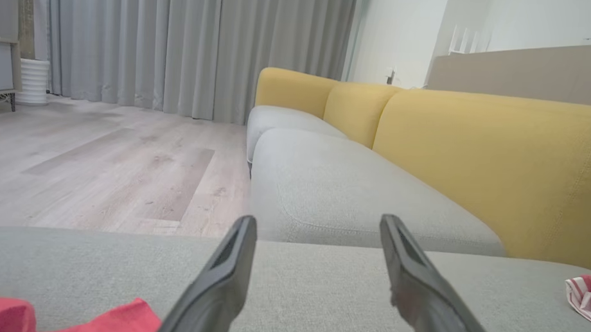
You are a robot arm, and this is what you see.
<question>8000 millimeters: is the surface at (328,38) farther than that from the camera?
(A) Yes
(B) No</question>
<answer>(B)</answer>
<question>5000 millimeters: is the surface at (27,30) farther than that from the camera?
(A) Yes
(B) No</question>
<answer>(B)</answer>
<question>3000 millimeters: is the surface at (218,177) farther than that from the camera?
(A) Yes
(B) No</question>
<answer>(B)</answer>
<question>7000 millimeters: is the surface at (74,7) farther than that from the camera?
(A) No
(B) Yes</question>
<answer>(A)</answer>
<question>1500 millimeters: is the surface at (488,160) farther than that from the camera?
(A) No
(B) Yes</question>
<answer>(A)</answer>
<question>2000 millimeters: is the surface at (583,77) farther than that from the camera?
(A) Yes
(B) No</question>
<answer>(B)</answer>
